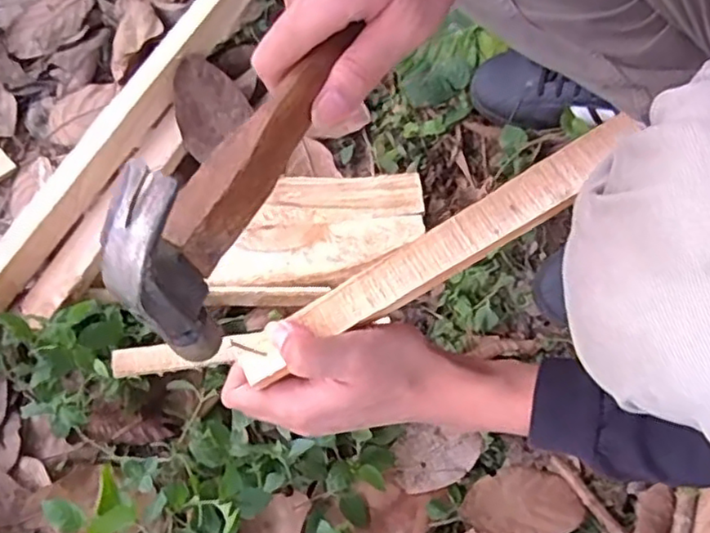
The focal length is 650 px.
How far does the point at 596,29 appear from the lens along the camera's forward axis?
504 millimetres

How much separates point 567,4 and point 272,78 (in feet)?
0.968

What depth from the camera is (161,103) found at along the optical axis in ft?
2.219

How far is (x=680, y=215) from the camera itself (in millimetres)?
180

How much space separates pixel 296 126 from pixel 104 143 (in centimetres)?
41.0

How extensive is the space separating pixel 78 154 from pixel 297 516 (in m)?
0.400

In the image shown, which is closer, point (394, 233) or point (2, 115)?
point (394, 233)

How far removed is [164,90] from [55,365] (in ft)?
0.985

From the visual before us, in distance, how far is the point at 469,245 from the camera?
0.360 m

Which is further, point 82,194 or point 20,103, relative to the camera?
point 20,103

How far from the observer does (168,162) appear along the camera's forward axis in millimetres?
662

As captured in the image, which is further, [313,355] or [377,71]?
[313,355]

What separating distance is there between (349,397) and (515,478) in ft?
0.913

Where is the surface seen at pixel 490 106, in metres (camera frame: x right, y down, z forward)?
(0.140, -0.164, 0.673)

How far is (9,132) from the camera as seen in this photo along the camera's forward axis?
752 millimetres

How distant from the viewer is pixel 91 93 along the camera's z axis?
755 millimetres

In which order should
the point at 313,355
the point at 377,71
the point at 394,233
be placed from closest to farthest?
the point at 377,71 < the point at 313,355 < the point at 394,233

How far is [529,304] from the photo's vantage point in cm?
61.9

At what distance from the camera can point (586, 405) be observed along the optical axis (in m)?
0.351

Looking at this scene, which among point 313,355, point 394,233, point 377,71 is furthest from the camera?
point 394,233

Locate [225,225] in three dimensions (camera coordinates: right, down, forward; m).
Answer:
(-0.056, -0.018, 0.280)

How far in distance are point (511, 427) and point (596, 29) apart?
1.052ft

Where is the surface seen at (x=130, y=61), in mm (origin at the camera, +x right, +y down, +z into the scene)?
(-261, -237, 757)
